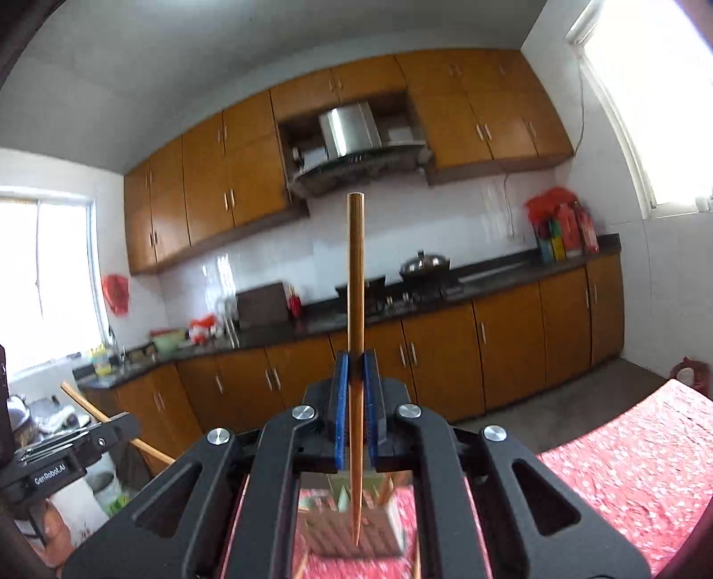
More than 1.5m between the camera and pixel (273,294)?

yes

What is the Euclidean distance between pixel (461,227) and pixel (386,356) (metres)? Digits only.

1.08

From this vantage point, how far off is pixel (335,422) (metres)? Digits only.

0.07

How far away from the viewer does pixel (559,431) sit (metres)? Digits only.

0.97

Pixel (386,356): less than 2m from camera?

yes

